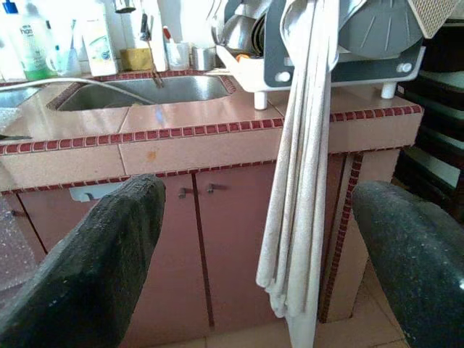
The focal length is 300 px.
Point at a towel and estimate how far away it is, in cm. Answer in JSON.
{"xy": [288, 266], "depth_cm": 65.5}
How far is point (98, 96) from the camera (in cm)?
85.7
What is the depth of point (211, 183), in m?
0.618
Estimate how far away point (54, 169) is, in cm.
48.5
